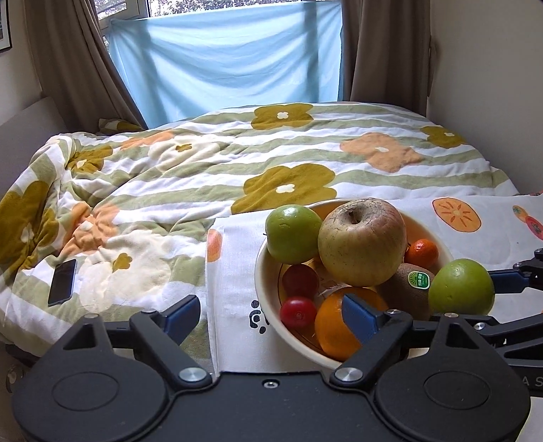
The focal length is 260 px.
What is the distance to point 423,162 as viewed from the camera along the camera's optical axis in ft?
2.57

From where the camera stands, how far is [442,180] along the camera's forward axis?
0.70m

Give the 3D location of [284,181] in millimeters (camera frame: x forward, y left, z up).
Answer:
(713, -34, 108)

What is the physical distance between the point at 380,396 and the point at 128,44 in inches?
65.56

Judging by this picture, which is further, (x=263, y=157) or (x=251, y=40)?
(x=251, y=40)

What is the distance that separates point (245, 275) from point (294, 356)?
0.10 metres

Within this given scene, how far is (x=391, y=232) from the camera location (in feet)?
0.58

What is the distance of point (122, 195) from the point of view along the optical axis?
759mm

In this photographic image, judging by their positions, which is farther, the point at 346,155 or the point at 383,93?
the point at 383,93

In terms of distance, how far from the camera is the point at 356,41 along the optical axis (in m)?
1.15

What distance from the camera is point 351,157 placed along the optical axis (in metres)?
0.80

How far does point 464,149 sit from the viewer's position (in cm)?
79.9

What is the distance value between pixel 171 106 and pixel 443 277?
1.57 m

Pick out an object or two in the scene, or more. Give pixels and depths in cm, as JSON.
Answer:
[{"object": "orange", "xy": [332, 326], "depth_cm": 17.1}]

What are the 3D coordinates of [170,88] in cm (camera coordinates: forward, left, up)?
(129.6, 56.9, 76.2)

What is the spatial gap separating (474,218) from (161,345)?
0.42 metres

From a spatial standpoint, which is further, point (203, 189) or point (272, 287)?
point (203, 189)

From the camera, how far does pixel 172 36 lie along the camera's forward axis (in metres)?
1.11
